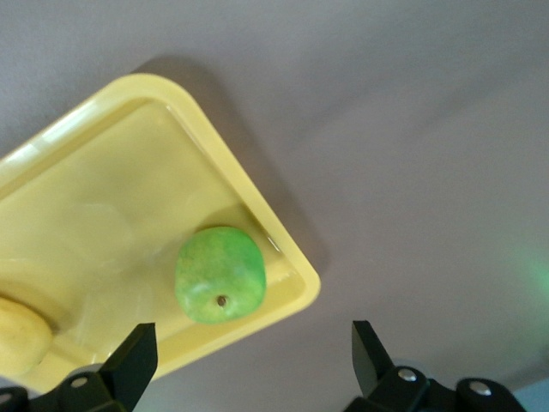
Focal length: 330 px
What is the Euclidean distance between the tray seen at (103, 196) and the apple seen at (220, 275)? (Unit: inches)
approximately 4.7 in
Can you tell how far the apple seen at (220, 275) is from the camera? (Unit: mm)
approximately 253 mm
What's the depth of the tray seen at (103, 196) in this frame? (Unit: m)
approximately 0.275 m
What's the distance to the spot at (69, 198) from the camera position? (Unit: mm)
approximately 272 mm
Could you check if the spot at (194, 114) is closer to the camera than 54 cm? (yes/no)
yes
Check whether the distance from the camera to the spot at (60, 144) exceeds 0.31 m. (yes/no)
no
